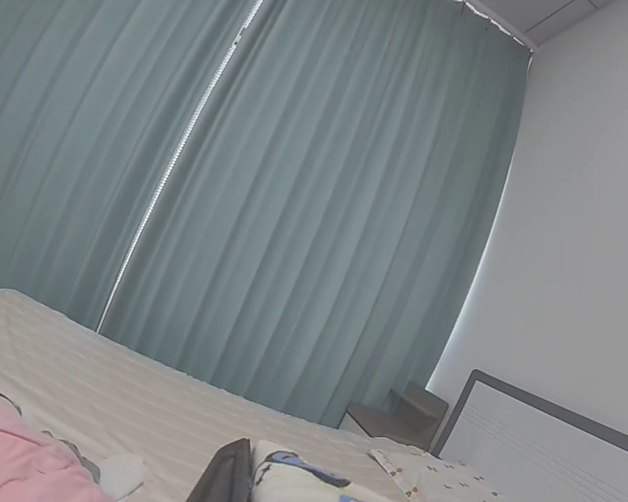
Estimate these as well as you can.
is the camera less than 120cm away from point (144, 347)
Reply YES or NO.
NO
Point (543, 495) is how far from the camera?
It's roughly 94cm from the lens.
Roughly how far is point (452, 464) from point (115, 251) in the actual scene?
Around 163cm, point to point.
